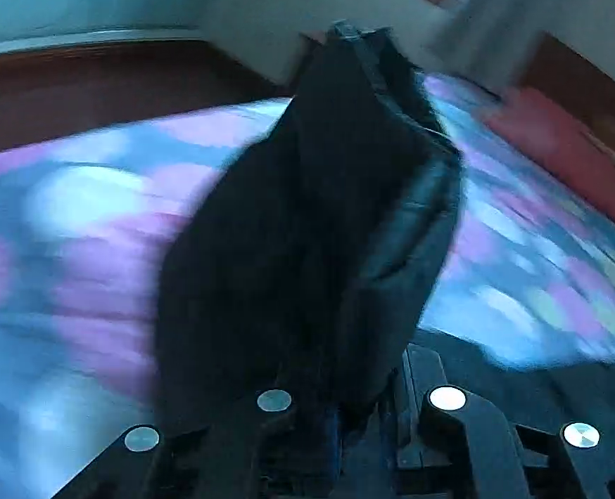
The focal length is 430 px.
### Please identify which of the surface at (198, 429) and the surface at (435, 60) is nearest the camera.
Looks like the surface at (198, 429).

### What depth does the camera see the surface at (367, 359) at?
Roughly 3 in.

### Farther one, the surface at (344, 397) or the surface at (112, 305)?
The surface at (112, 305) is farther.

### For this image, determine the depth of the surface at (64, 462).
It's roughly 7 in from the lens.

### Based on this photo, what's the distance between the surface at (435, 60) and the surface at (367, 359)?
70 in or so.

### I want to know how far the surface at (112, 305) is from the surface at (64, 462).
Somewhere around 4 in.

